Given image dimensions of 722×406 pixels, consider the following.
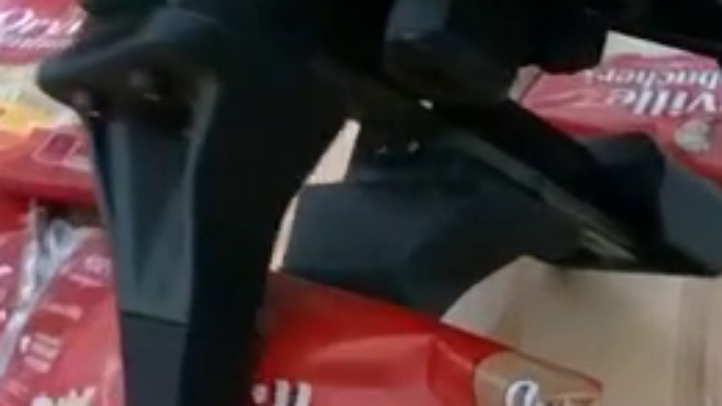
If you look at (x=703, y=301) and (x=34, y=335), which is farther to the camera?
(x=703, y=301)

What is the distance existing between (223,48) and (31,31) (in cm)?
23.3

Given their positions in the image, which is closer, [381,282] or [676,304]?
[381,282]

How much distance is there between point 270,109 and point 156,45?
0.017 meters

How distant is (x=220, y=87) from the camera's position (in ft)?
0.426

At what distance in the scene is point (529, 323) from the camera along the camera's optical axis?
21.9 cm

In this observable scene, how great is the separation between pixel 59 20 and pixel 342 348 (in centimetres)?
24.3

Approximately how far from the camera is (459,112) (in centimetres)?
16.6

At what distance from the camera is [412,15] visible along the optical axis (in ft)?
0.458

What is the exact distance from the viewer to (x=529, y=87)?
27.2 centimetres

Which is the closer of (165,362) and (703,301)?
(165,362)

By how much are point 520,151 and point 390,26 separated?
0.134 ft

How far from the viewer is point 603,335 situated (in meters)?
0.212

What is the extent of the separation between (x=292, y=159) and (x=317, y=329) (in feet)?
0.085

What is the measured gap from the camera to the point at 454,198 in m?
0.158

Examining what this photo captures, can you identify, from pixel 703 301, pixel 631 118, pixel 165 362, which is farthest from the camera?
pixel 631 118

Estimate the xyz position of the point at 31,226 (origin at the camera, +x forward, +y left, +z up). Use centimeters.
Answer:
(26.9, 9.2, -0.8)

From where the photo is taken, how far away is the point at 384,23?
148 millimetres

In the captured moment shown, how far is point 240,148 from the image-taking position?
5.30 inches

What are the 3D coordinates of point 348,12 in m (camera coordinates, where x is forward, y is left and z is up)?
(0.145, 0.001, 0.029)

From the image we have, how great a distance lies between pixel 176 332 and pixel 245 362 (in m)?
0.012

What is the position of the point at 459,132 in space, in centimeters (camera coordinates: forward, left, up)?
(16.4, -1.8, 1.2)

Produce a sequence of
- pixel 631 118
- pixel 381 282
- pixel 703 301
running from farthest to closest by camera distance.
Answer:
1. pixel 631 118
2. pixel 703 301
3. pixel 381 282
